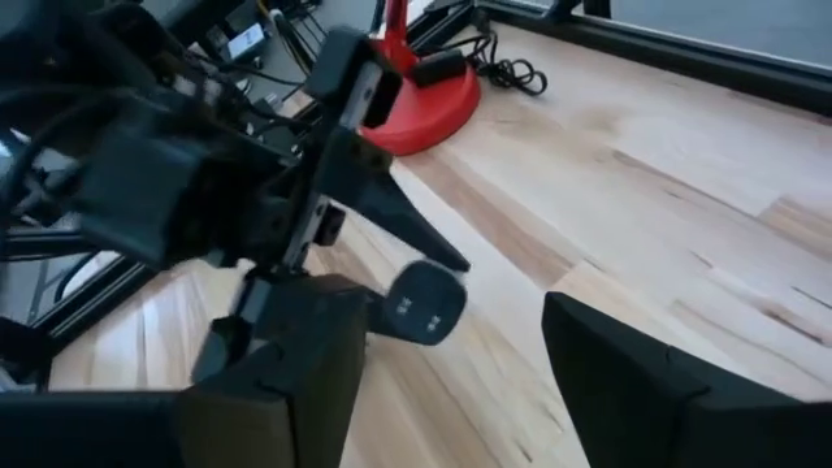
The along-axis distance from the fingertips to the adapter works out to 2.1 in.
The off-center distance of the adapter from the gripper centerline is 0.3 in left.
